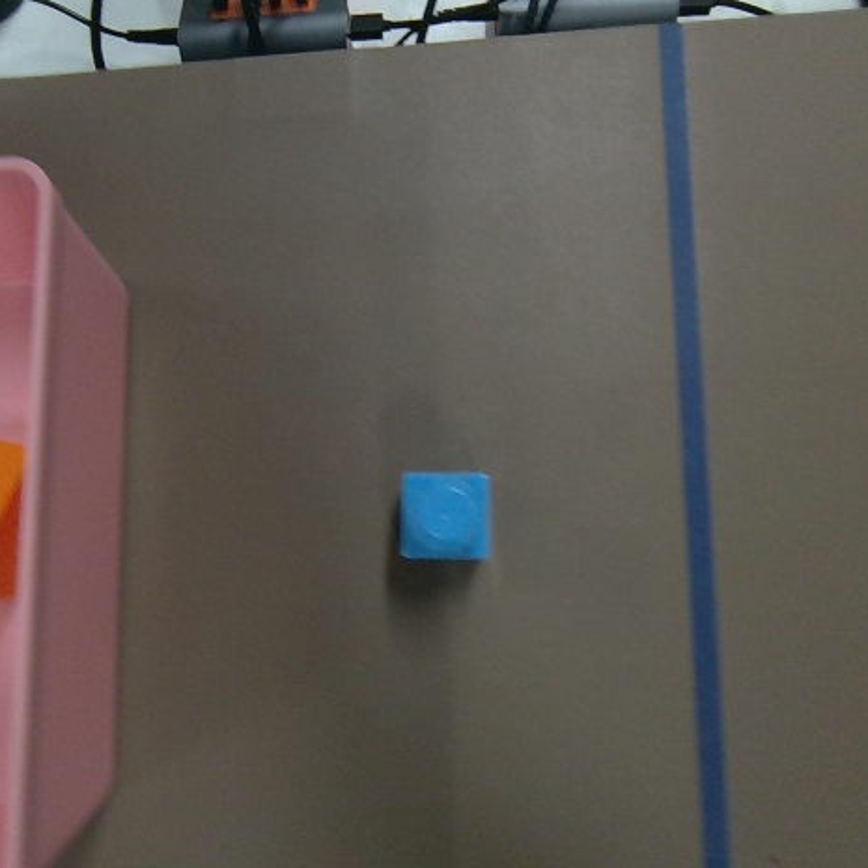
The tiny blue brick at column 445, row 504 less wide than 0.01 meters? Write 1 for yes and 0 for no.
0

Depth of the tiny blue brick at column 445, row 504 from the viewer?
About 0.296 meters.

